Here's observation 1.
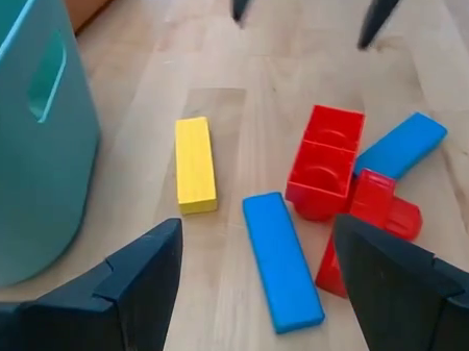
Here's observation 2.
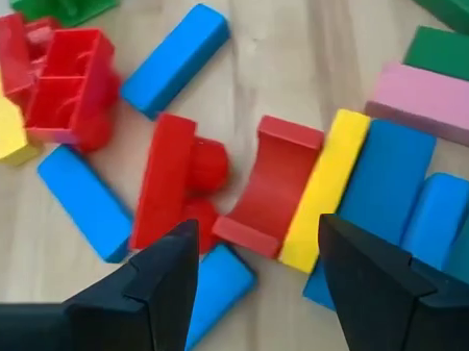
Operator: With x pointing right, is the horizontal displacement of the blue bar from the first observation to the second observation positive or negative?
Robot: Negative.
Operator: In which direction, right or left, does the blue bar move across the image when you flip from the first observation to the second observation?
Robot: Left.
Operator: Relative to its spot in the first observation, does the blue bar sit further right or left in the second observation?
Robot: Left.
